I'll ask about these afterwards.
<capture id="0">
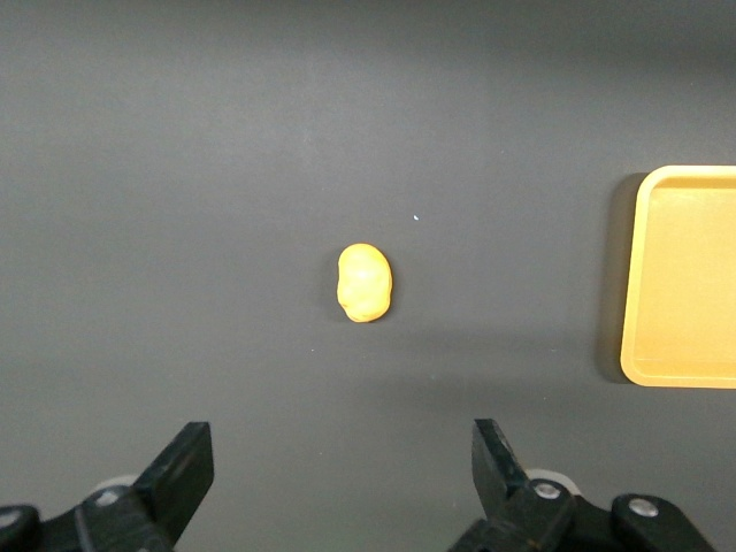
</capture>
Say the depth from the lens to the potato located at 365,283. 20.1 inches
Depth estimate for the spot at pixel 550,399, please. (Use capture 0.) 22.7 inches
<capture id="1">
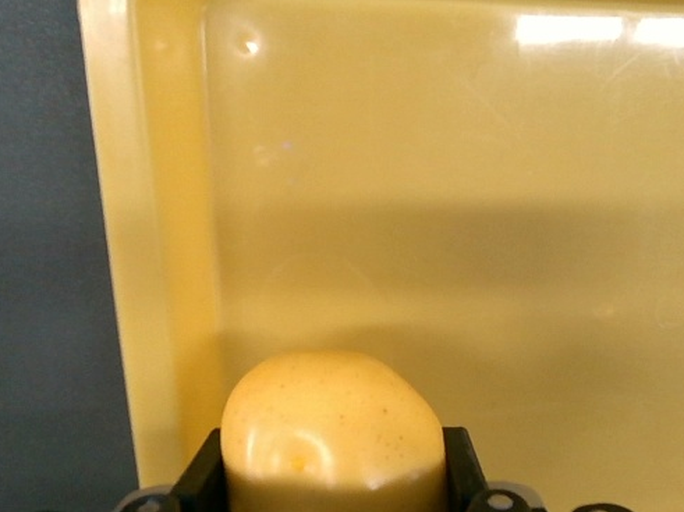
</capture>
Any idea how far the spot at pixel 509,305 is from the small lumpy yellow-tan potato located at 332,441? 4.0 inches
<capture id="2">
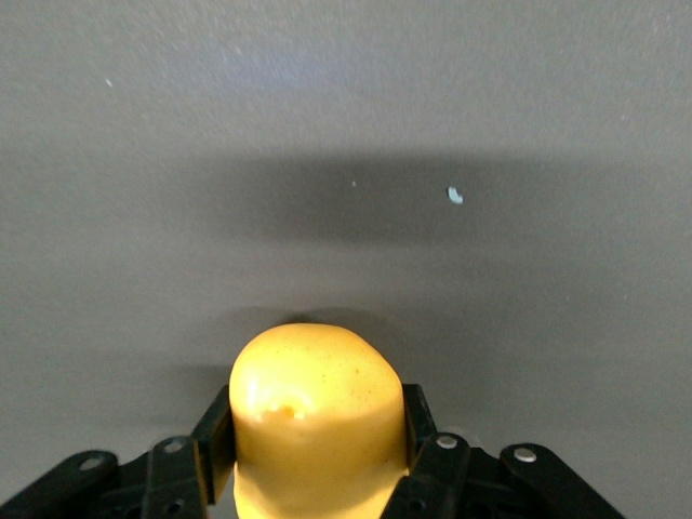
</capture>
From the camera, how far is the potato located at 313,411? 4.8 inches
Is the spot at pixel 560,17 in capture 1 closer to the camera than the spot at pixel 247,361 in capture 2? No
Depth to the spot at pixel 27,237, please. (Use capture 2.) 5.7 inches
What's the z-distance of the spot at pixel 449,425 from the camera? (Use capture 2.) 7.2 inches
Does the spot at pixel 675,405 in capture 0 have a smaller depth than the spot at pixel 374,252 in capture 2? No
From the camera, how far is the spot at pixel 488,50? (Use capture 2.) 5.1 inches
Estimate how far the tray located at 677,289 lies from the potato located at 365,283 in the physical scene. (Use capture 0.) 15.2 inches
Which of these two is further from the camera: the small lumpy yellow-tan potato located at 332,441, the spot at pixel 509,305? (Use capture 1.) The spot at pixel 509,305
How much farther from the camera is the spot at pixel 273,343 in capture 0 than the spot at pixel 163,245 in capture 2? 17.1 inches
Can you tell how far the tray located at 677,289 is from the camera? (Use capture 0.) 21.5 inches
